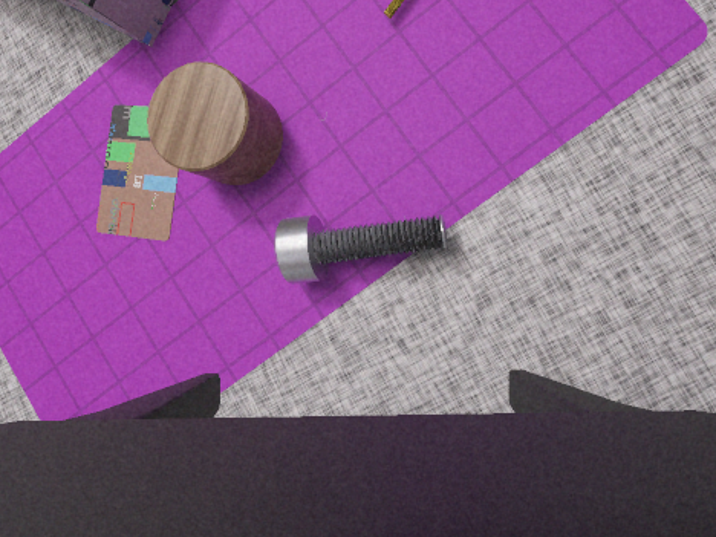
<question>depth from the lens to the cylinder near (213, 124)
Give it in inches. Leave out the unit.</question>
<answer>11.1</answer>
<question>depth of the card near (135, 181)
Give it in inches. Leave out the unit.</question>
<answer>13.8</answer>
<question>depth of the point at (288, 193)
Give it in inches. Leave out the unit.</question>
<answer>12.8</answer>
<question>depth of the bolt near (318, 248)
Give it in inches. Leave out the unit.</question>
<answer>11.5</answer>
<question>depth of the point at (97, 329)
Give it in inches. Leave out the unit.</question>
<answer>14.0</answer>
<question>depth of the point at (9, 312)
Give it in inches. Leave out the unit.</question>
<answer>14.7</answer>
